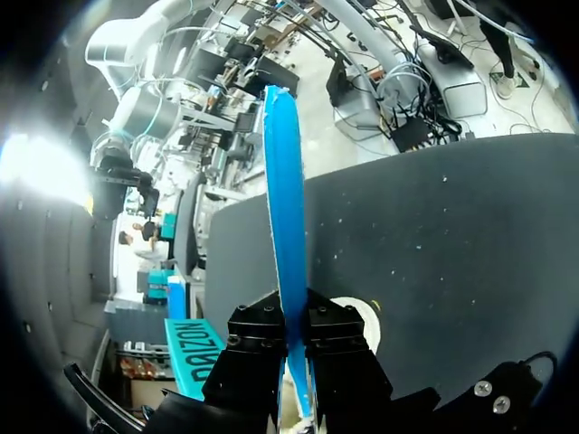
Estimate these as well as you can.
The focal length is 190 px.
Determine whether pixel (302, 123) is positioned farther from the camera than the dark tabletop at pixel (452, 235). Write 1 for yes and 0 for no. 1
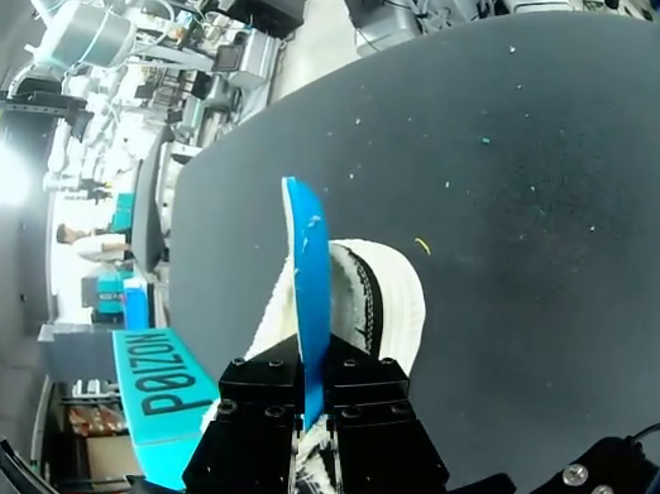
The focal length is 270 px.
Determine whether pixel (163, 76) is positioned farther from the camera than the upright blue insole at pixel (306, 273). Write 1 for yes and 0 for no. 1
